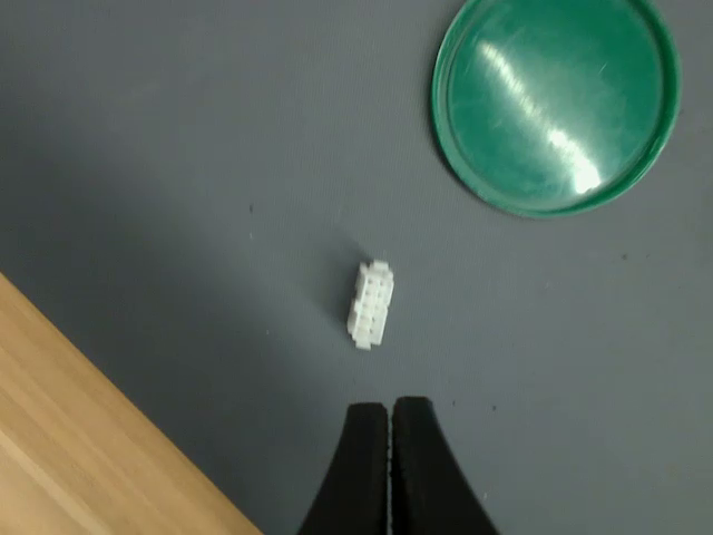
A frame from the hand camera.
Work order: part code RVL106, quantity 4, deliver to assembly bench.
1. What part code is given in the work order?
The part code is RVL106.
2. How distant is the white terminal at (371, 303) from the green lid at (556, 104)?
9.5 cm
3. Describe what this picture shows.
A gripper's dark fingers point at a small white plastic connector on a grey surface, with a round green lid or dish and a piece of light wood at the edges.
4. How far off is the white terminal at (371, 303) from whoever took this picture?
22.9 cm
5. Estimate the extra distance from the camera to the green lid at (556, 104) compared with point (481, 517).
10.6 cm
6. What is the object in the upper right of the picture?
It is a shiny, round green object that looks like a lid or a shallow dish.
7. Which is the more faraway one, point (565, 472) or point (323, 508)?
point (565, 472)
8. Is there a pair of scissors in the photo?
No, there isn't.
